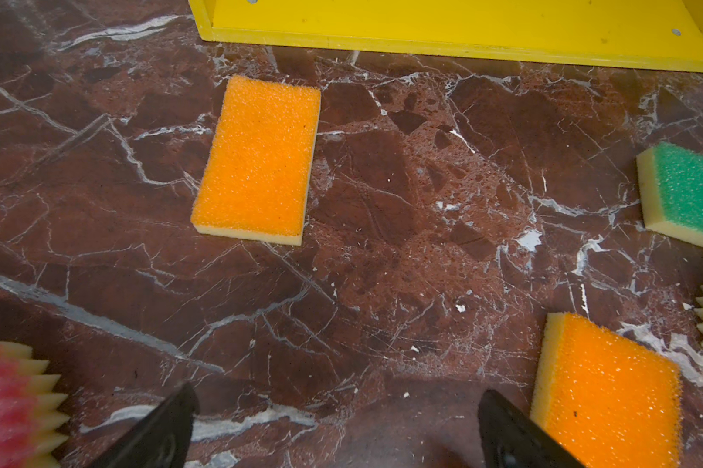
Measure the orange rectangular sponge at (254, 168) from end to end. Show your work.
True span ≈ 11.5 cm
Edges: (245, 238), (267, 82)
Span in the image = √((267 - 245)² + (238 - 82)²) = 158 px
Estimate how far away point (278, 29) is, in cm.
25.7
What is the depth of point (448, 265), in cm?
20.8
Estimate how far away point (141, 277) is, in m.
0.187
